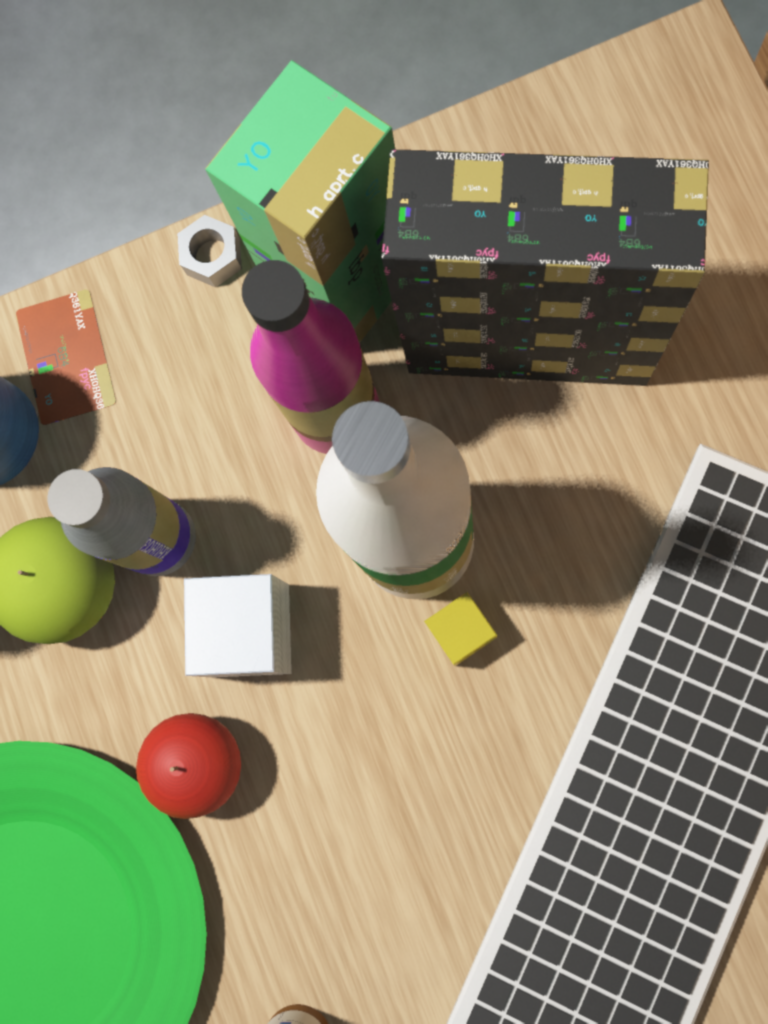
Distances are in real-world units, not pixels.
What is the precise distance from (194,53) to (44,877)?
1.36m

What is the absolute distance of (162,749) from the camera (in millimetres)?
683

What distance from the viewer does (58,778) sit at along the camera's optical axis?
729 millimetres

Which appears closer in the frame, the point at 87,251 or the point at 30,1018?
the point at 30,1018

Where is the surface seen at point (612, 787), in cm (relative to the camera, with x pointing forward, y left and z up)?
(69.5, -13.9, -16.7)

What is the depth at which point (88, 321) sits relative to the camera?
31.11 inches

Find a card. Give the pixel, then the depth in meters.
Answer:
[65, 357], 0.787 meters

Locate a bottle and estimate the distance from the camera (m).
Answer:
(304, 353), 0.589 m

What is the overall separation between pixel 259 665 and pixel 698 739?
270 millimetres

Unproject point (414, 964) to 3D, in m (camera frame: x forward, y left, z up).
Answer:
(0.705, -0.019, -0.279)

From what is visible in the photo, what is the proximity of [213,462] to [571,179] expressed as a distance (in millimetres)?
319

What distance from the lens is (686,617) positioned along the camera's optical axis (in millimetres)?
707

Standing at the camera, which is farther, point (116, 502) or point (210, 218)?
point (210, 218)

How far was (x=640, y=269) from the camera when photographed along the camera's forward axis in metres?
0.55

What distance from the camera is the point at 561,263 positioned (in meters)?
0.56

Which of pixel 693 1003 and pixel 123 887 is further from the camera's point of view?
pixel 123 887

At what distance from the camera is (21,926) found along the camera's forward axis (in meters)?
0.72

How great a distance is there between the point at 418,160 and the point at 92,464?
32.9cm

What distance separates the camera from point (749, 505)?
71.6 centimetres
